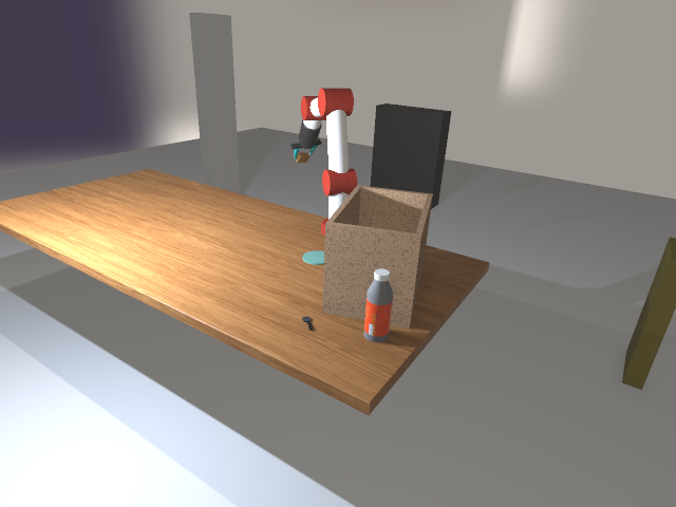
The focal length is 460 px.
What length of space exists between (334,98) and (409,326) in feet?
2.354

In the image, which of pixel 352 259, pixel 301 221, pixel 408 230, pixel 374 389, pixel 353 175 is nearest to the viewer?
pixel 374 389

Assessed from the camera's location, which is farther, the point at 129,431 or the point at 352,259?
the point at 129,431

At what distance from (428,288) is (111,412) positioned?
4.177ft

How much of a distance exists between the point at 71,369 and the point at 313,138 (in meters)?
1.361

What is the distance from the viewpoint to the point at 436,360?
2029 millimetres

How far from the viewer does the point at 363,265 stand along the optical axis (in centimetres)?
97.4

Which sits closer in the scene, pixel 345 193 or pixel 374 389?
pixel 374 389

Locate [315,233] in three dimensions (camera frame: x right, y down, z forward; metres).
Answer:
(-0.073, -0.063, 1.474)

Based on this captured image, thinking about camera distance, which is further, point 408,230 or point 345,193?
point 345,193

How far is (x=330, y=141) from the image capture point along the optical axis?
137.8 centimetres

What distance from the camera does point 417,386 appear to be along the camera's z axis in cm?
187.4

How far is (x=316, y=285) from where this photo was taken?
3.822 ft

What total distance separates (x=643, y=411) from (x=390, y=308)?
1.482 m

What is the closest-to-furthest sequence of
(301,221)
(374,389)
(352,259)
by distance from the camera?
(374,389) < (352,259) < (301,221)

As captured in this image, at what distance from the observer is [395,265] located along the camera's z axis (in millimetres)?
954

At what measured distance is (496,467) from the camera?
5.010 ft

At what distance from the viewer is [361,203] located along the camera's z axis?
1226 millimetres

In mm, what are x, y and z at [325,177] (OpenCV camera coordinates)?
(-37, -232, 1402)

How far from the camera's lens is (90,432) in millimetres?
1588

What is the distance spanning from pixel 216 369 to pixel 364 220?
106.1cm

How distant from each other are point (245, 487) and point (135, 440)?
43.8 cm

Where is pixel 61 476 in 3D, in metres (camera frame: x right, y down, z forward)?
(-0.862, 0.697, 1.426)
